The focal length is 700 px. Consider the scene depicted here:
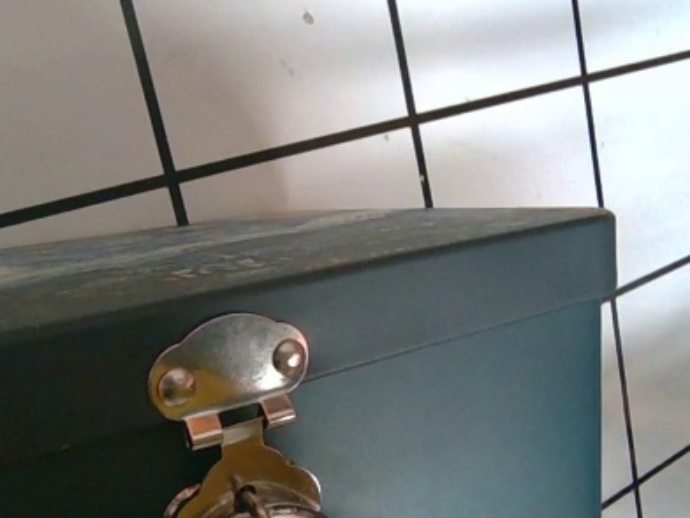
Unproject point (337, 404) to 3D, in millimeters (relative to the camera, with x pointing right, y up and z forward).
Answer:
(-1, -22, 103)

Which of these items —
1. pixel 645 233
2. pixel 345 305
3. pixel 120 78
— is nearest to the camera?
pixel 345 305

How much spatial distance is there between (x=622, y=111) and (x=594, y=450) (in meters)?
0.24

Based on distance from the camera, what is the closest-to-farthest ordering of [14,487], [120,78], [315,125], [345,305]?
[14,487] < [345,305] < [120,78] < [315,125]

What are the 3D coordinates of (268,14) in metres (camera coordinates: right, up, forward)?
(-0.026, 0.080, 0.234)

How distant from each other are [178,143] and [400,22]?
100 mm

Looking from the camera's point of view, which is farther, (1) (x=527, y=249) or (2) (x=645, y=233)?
(2) (x=645, y=233)

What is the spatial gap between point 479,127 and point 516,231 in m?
0.18

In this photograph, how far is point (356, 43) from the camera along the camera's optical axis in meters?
0.26

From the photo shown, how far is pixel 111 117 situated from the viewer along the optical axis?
0.20m

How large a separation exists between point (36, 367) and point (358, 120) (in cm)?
19.6

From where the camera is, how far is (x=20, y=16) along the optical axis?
0.624ft

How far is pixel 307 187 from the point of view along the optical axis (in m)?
0.24

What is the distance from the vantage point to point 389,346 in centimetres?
10.3

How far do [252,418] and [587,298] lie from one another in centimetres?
6.6

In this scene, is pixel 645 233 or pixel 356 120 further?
pixel 645 233

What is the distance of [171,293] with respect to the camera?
86mm

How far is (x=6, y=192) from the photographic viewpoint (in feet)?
0.62

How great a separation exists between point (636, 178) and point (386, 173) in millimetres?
149

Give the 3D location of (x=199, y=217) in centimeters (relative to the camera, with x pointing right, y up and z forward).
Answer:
(-4.7, 1.3, 22.2)

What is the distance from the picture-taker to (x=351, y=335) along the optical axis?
0.324ft

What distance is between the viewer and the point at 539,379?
0.13 metres

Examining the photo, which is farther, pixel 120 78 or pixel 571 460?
pixel 120 78
